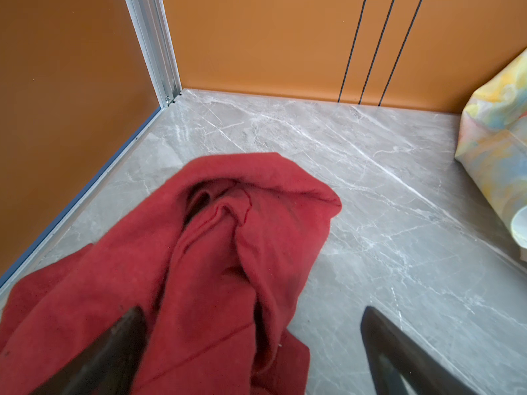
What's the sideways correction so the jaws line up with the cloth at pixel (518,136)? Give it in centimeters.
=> right 25.3
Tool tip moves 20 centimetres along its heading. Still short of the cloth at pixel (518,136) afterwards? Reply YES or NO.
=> NO
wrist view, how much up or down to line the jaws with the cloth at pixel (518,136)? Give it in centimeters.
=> up 3.8
